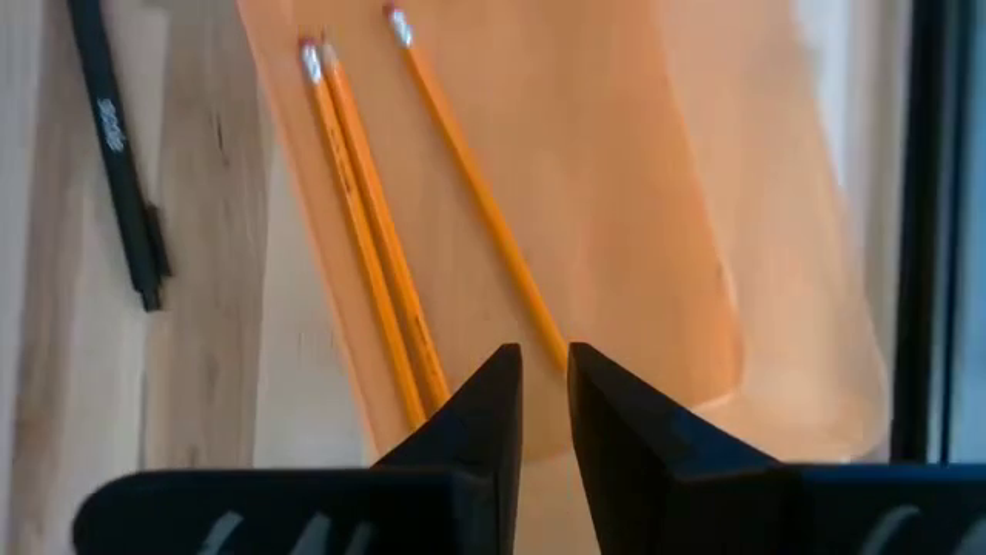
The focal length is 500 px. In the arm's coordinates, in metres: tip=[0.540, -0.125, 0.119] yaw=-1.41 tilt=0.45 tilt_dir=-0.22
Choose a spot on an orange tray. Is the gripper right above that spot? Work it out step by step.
Orange tray: pixel (647, 201)
Where the gripper would land: (482, 334)
Offset right in the image ≈ 0.075 m
Offset up in the image ≈ 0.060 m
Image right, in the arm's axes = (cos(yaw), sin(yaw)) = (cos(-1.41), sin(-1.41)) = (0.160, -0.987)
Image up, in the arm's axes = (-sin(yaw), cos(yaw)) = (0.987, 0.160)
Move = offset right × image right + offset up × image up = 0.075 × (0.160, -0.987) + 0.060 × (0.987, 0.160) = (0.071, -0.064) m
Goal = tip + move = (0.540, -0.125) + (0.071, -0.064) = (0.611, -0.189) m
Length of the move = √(0.071² + (-0.064)²) = 0.096 m
Lined up (within 0.02 m)? 0.096 ≥ 0.02, so no
